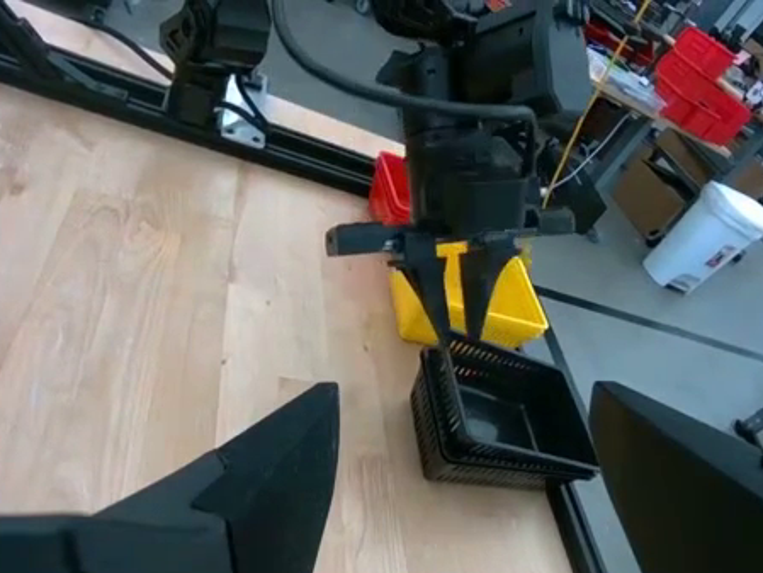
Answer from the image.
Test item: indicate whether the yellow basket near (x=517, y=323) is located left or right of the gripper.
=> right
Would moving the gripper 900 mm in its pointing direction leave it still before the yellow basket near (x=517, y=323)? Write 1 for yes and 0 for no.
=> 0
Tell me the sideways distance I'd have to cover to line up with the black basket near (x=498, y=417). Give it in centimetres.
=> 7.1 right
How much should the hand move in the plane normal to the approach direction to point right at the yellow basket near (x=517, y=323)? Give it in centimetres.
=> 9.2 right / 15.1 down
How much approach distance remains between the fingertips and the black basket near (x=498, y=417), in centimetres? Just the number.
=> 36.7
